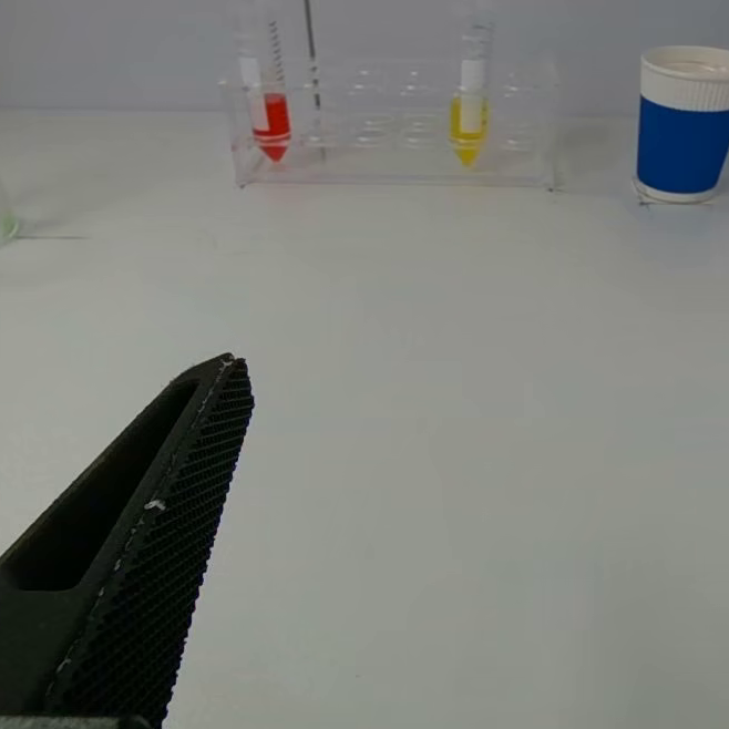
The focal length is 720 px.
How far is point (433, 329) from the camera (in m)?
0.39
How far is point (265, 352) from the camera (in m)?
0.37
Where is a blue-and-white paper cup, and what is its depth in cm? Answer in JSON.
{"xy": [696, 79], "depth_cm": 45.6}
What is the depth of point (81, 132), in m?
0.62
